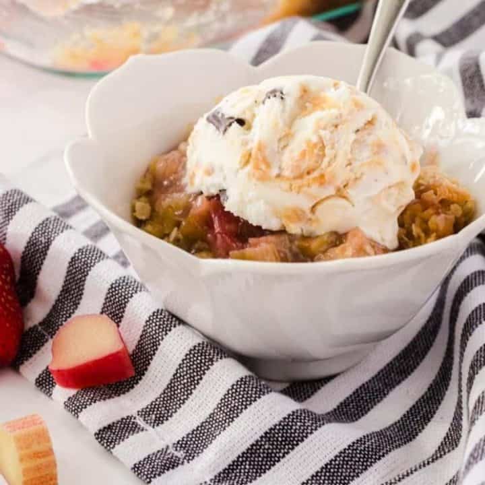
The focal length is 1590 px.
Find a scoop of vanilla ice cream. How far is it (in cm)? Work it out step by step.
Position in the image: (306, 158)
Edges: (190, 136), (415, 178)
Span in the image = sqrt((415 - 190)^2 + (178 - 136)^2) = 229 px
Real span ≈ 6.3 cm
Distance = focal length * real span / span in the image = 1590 * 6.3 / 229 = 43.7 cm
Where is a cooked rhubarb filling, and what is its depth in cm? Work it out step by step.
Position in the image: (267, 245)
Edges: (135, 215), (466, 223)
Span in the image = sqrt((466 - 135)^2 + (223 - 215)^2) = 331 px
Real span ≈ 9.3 cm
Distance = focal length * real span / span in the image = 1590 * 9.3 / 331 = 44.7 cm
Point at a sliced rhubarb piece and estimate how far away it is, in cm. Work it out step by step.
Position in the image: (89, 353)
Edges: (52, 354), (127, 352)
Span in the image = sqrt((127 - 52)^2 + (354 - 352)^2) = 75 px
Real span ≈ 2.1 cm
Distance = focal length * real span / span in the image = 1590 * 2.1 / 75 = 44.5 cm
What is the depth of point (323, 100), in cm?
44.2
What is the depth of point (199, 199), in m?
0.447
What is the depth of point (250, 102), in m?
0.445
